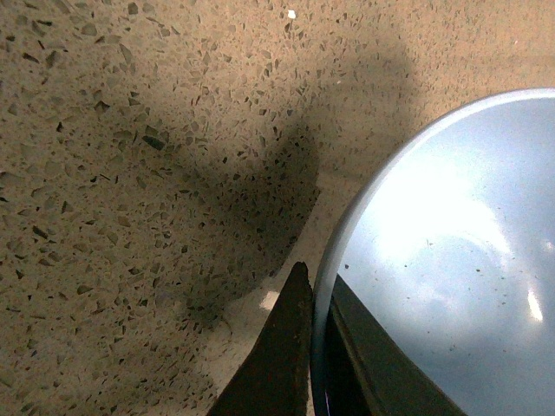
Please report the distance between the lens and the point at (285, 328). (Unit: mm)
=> 72 mm
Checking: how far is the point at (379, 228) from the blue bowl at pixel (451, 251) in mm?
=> 39 mm
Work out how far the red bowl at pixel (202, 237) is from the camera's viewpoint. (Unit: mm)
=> No red bowl in view
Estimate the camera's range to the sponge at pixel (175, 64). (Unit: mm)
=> Sponge not visible
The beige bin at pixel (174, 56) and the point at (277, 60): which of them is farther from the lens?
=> Not in the image
